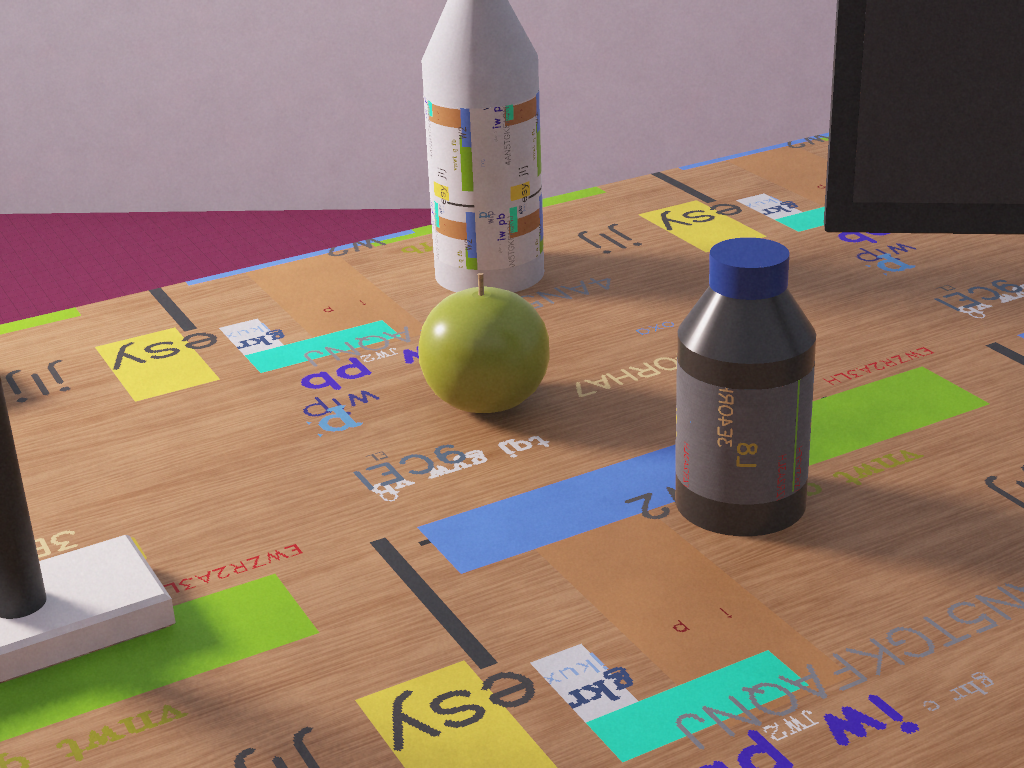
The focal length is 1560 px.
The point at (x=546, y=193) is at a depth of 310 cm.
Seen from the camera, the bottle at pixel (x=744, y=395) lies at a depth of 59 cm.
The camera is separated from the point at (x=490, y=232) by 82 cm.
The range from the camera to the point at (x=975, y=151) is 53 cm.
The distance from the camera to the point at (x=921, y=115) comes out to 53 cm.
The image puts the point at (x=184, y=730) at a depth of 53 cm.
